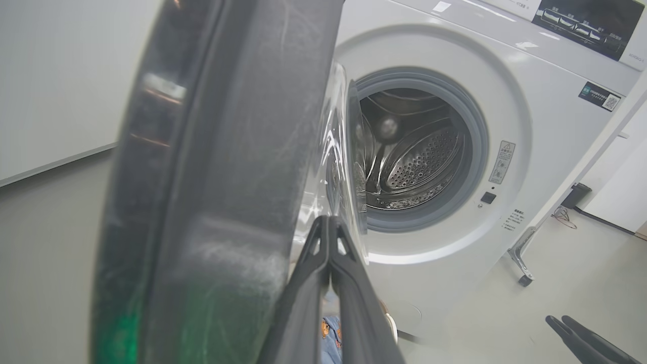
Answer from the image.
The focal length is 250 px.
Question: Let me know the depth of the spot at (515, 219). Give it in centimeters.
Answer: 47.2 cm.

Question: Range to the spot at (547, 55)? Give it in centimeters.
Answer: 35.7 cm.

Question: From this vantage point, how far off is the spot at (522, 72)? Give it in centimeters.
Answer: 37.1 cm.

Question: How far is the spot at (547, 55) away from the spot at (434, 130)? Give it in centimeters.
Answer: 19.4 cm.

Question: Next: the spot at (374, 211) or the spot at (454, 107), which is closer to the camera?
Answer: The spot at (454, 107).

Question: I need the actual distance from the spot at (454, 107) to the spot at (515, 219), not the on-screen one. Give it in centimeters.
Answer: 25.1 cm.

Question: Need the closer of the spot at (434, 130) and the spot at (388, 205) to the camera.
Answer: The spot at (434, 130).

